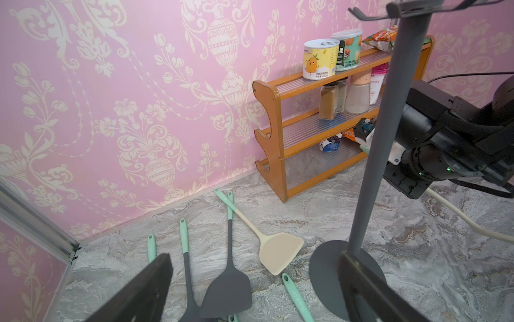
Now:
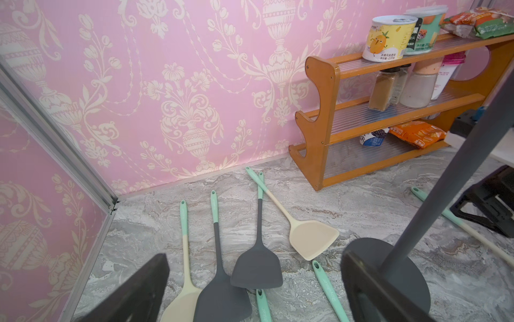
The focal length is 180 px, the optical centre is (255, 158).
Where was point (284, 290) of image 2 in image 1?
[257, 310]
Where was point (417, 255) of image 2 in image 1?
[375, 249]
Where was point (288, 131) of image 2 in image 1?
[252, 148]
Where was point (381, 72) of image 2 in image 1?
[324, 86]
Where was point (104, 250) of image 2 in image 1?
[61, 307]
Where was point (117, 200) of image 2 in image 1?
[78, 247]
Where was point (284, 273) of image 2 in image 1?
[256, 292]
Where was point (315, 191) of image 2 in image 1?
[283, 203]
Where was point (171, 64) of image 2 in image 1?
[122, 100]
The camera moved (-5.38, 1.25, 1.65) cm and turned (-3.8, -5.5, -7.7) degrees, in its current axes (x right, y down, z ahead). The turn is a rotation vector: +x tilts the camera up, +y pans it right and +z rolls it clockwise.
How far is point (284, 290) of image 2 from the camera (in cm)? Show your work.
Same point in image 1: (257, 310)
Lens distortion: small, but non-square pixels can throw off triangulation
Depth ≈ 34.3 cm
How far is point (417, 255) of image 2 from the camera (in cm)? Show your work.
Same point in image 1: (375, 249)
Lens distortion: small, but non-square pixels can throw off triangulation
Depth ≈ 36.2 cm
